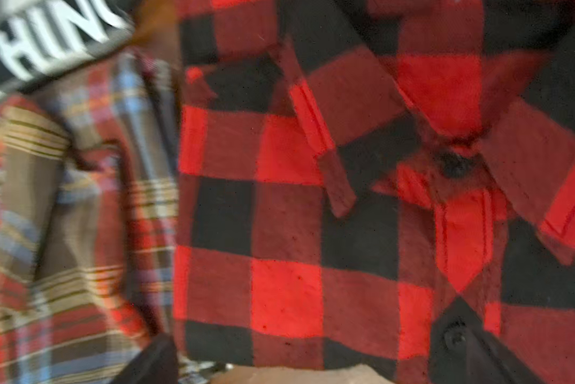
How should I move — left/right, up/down — so the gripper aims at the plaid shirt seen at (495, 93)? Measure in centimetres. Positive means left and down.
[-9.8, -3.0]
how far till the fingertips are even with the plaid shirt seen at (495, 93)
Measure in centimetres.
11.0
